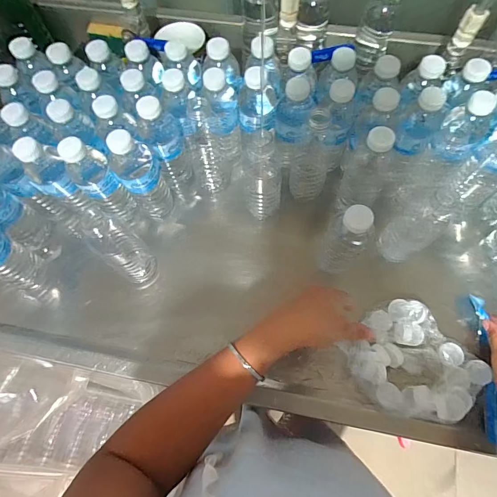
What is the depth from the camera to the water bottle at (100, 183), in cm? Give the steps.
Edge pixels: (72, 136), (133, 229)
Physical size across the line of sight ≈ 16.6 cm
Size in the image = √((133 - 72)² + (229 - 136)²) = 111 px
Focal length ≈ 340 px
Depth = focal length × physical size / size in the image = 340 × 16.6 / 111 = 50.8 cm
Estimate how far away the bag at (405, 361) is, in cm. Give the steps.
Edge pixels: (363, 319), (465, 416)
Physical size across the line of sight ≈ 19.2 cm
Size in the image = √((465 - 363)² + (416 - 319)²) = 141 px
Depth = focal length × physical size / size in the image = 340 × 19.2 / 141 = 46.3 cm
